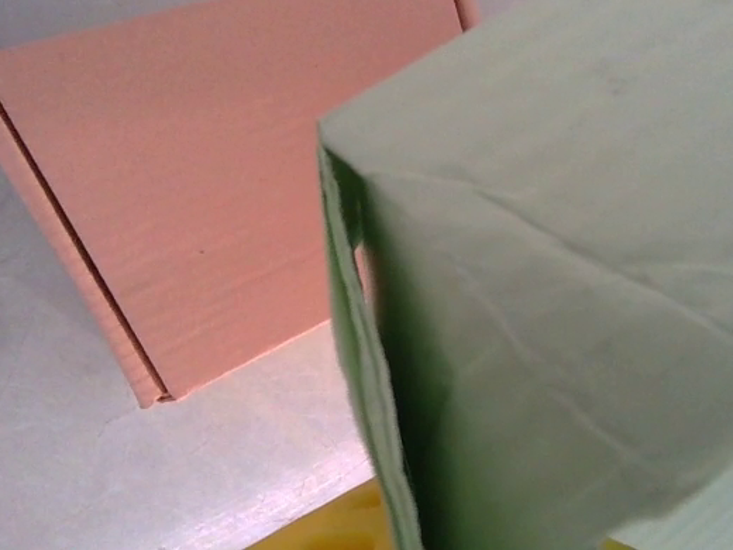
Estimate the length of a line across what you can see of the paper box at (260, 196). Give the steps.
Physical span ~ 10.2 cm
Endpoints: (213, 1), (294, 336)
Span in pixels = sqrt((294 - 213)**2 + (336 - 1)**2) = 345 px
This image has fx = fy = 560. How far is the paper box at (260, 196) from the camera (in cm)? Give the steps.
Distance from the camera = focal length * physical span / span in pixels = 560 * 10.2 / 345 = 16.6 cm
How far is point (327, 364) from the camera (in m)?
0.237
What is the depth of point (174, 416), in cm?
20.9
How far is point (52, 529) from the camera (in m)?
0.195
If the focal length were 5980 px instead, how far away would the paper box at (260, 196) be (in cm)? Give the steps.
Distance from the camera = focal length * physical span / span in pixels = 5980 * 10.2 / 345 = 176.8 cm
